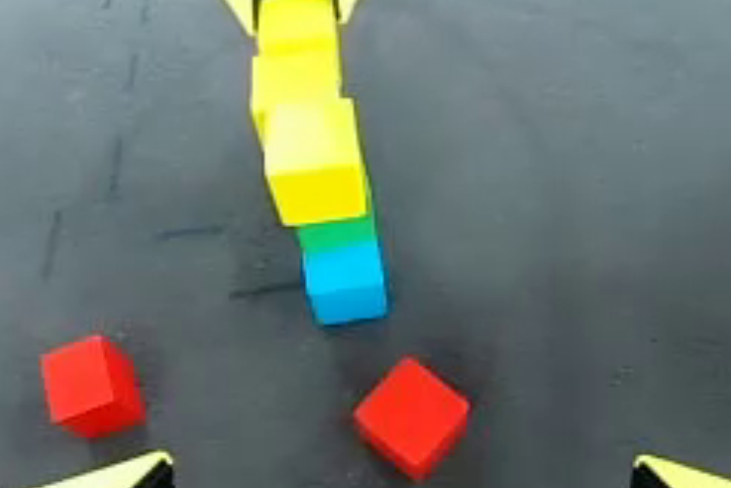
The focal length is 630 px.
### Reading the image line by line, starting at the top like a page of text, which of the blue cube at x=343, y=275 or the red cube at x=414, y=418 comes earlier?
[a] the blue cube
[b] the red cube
a

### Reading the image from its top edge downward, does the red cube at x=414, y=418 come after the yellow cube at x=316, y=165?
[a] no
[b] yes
b

